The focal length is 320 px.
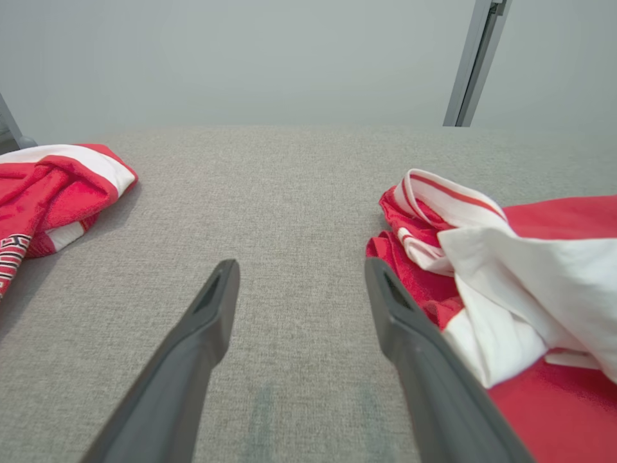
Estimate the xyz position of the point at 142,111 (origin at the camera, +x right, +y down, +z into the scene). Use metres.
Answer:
(-0.342, -0.247, 0.640)

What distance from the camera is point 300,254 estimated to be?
0.698 feet

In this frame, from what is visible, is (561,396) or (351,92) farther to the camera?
(351,92)

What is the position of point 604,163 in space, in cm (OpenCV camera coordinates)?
(30.8, -7.1, 31.6)

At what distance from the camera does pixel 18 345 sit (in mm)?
168

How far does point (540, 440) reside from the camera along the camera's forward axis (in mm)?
129

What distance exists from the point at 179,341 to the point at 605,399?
0.609 ft

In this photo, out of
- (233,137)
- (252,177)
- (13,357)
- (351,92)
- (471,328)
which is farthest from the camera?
(351,92)

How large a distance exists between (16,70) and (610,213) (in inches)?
35.81

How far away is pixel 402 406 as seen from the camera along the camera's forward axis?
5.76 inches

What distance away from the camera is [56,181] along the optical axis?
0.217m

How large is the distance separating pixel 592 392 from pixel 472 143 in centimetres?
26.6

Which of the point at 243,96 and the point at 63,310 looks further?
the point at 243,96

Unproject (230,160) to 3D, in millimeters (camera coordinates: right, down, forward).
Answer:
(-79, -72, 319)

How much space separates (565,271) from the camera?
0.375 feet

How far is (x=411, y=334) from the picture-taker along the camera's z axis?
0.074 meters

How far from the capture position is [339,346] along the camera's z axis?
166mm

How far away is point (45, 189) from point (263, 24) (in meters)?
0.480

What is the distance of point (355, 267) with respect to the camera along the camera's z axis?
0.203 metres

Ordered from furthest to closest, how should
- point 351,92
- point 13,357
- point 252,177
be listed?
point 351,92 → point 252,177 → point 13,357

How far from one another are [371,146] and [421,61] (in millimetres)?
360

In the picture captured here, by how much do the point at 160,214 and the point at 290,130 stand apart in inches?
7.78

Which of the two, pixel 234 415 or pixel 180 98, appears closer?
pixel 234 415
